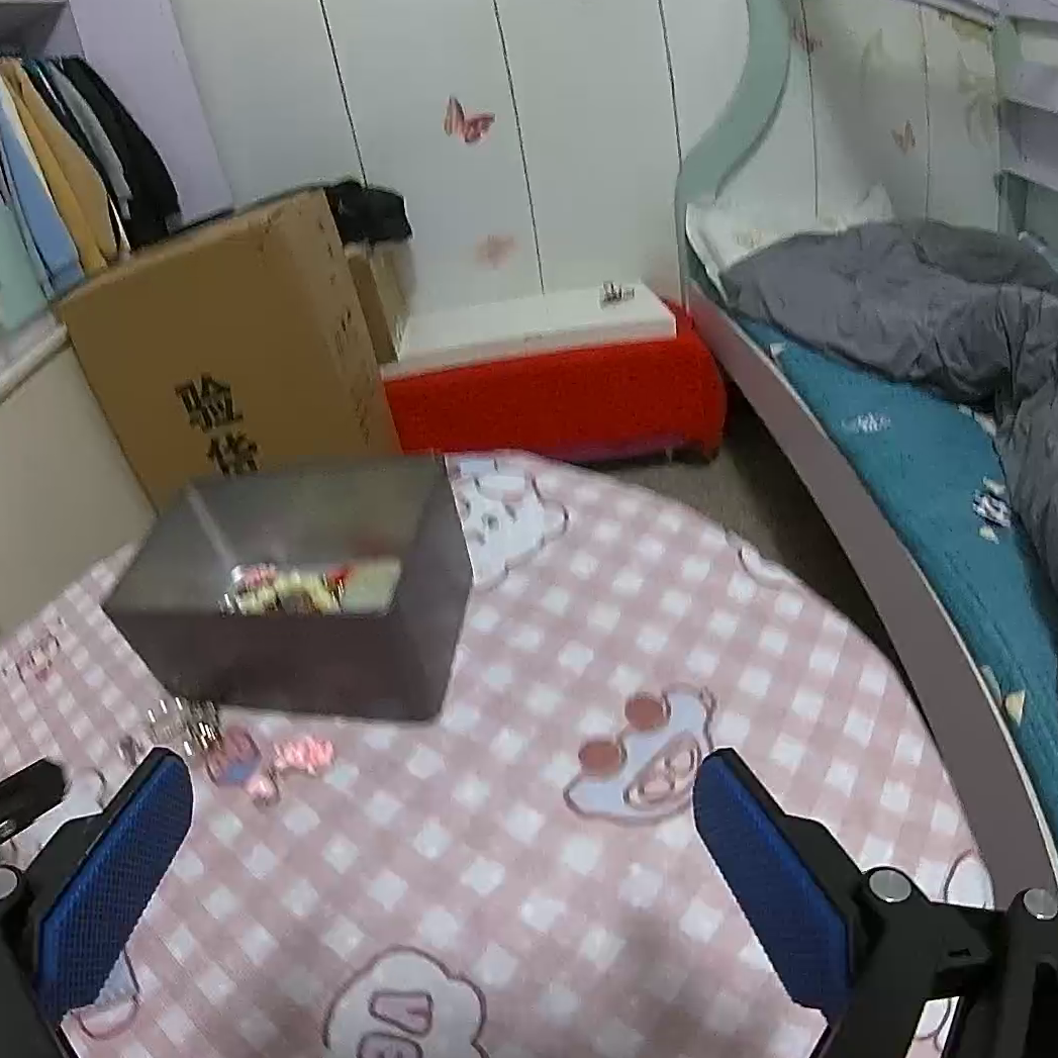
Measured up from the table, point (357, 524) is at 3.1 cm.
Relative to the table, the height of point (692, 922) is 0.0 cm.
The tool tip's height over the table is 9.5 cm.
